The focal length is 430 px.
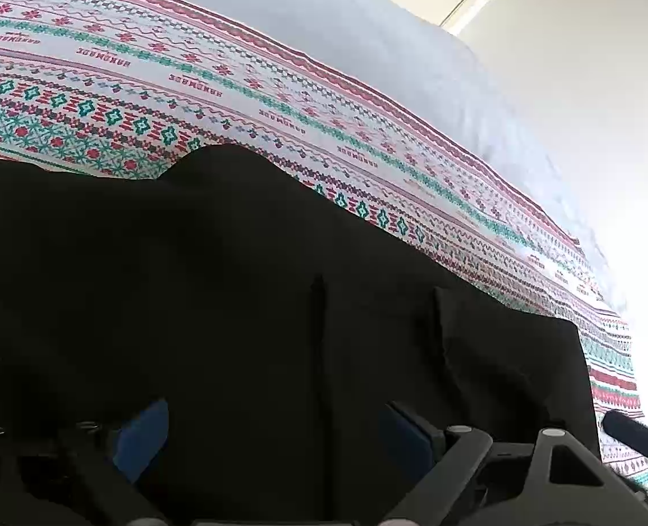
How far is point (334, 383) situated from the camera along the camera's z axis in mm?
180

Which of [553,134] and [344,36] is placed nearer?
[344,36]

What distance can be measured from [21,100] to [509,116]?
2.835 ft

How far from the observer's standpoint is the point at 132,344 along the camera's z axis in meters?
0.141

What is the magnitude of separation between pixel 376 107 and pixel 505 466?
0.376 m

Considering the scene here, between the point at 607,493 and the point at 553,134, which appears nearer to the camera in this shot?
the point at 607,493

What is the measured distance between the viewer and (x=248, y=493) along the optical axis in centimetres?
13.6

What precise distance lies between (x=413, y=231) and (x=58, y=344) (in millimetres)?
242

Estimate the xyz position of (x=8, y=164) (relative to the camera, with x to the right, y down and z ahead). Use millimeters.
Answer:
(-130, -46, 138)

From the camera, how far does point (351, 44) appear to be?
0.491 meters

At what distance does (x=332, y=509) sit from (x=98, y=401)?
0.319 feet

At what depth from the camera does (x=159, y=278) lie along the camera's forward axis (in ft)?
0.527

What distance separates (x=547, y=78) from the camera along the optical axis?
1.633m

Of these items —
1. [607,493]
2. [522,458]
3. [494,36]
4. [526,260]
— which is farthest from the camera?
[494,36]

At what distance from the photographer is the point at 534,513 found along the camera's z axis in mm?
55

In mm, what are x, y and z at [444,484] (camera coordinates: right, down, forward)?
(24, 42, 72)

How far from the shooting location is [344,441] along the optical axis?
0.166 m
